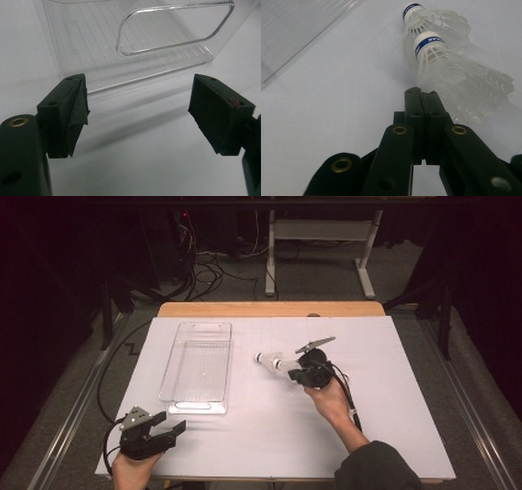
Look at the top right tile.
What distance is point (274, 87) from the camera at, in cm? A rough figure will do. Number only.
21
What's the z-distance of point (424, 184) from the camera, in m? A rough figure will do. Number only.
0.14
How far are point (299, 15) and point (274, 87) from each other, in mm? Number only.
104
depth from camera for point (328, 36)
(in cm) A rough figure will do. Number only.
22
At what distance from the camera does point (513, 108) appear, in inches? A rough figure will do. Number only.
6
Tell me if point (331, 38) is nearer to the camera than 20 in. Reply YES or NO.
YES
